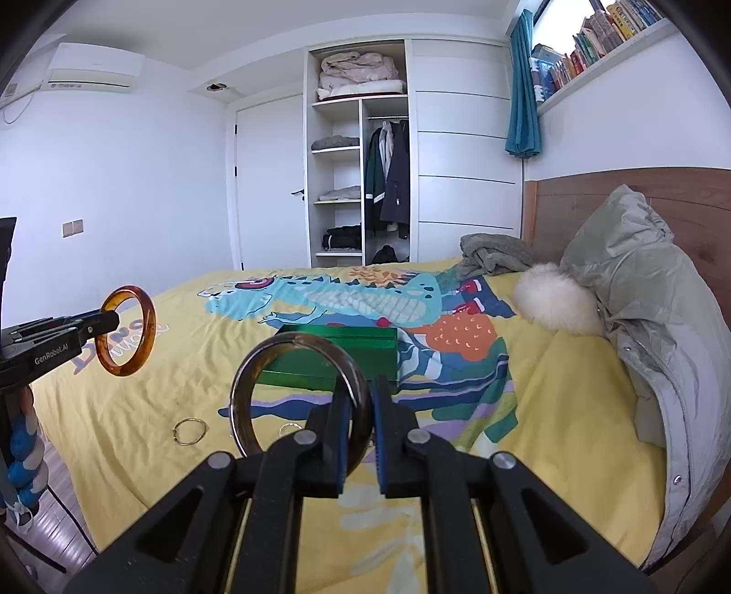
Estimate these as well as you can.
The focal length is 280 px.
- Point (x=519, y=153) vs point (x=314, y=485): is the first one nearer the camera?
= nope
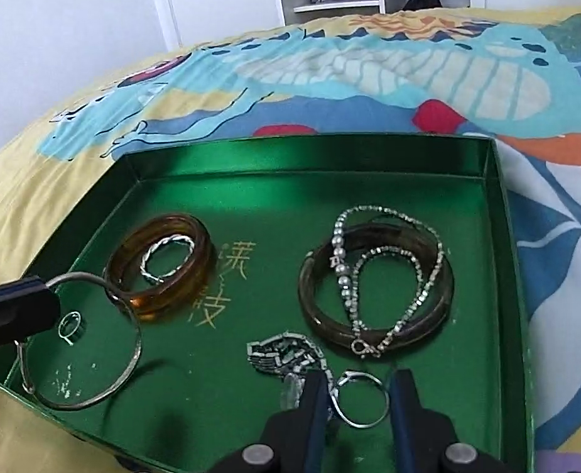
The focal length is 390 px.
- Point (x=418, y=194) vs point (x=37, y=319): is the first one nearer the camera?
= nope
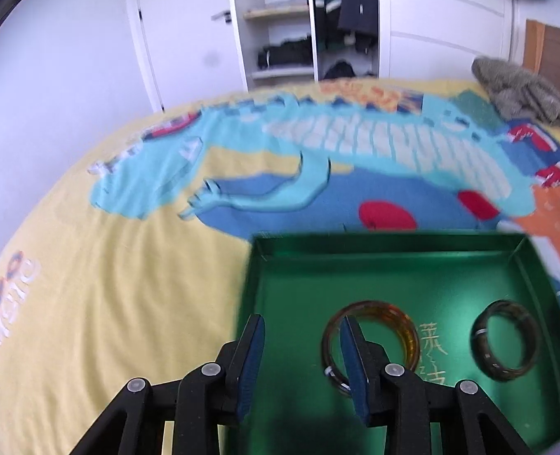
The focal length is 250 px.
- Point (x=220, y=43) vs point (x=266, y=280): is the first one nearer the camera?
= nope
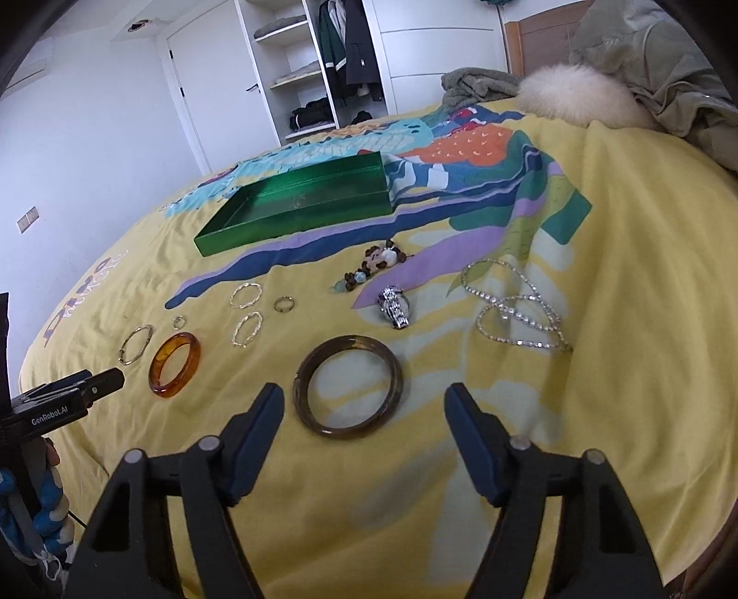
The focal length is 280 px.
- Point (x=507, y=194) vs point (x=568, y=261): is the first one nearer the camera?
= nope
